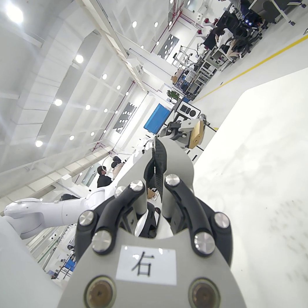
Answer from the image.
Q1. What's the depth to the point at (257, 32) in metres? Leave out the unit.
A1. 3.0

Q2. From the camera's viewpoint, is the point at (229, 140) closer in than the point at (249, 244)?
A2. Nope.

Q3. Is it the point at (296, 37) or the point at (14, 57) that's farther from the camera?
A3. point at (14, 57)

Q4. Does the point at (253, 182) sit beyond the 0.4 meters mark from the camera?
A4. Nope.

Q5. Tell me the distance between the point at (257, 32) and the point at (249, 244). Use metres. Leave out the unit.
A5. 4.7

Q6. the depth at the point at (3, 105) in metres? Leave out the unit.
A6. 2.3

